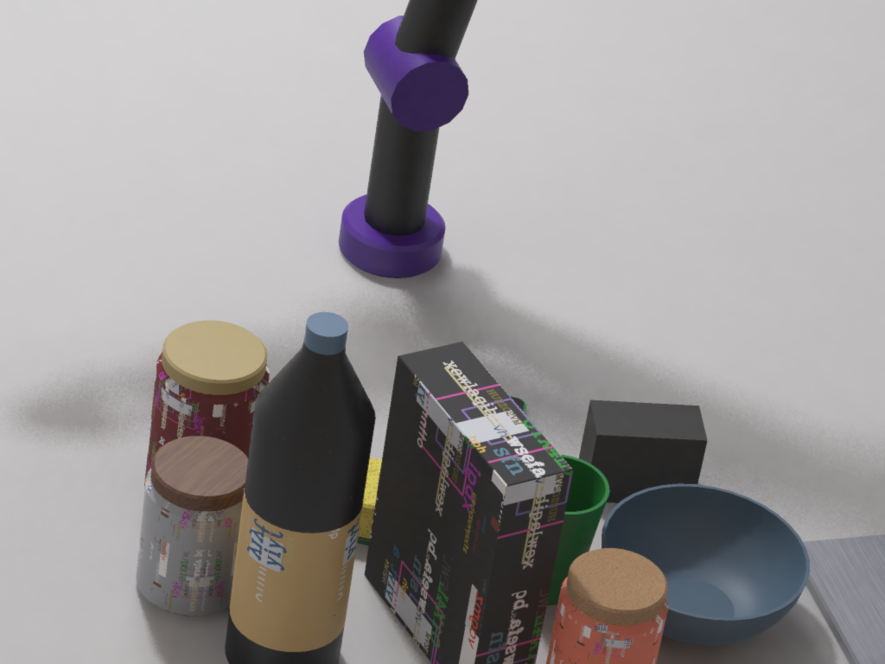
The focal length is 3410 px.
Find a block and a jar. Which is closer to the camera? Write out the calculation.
Block: at (643, 444), depth ≈ 277.2 cm
Jar: at (609, 610), depth ≈ 247.9 cm
Depths: 247.9 < 277.2
Closer: jar
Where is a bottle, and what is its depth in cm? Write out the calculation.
Location: (302, 506)
Opposite edges: (245, 483), (363, 498)
Size in the image = √((363 - 245)² + (498 - 483)²) = 119 px
Physical size ≈ 8.6 cm
Distance from the camera = focal length × physical size / size in the image = 3410 × 8.6 / 119 = 246.4 cm
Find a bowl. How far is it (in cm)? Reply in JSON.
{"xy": [713, 559], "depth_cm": 274.3}
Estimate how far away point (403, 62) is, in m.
2.909
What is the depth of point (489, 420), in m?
2.512
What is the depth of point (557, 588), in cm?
267.8
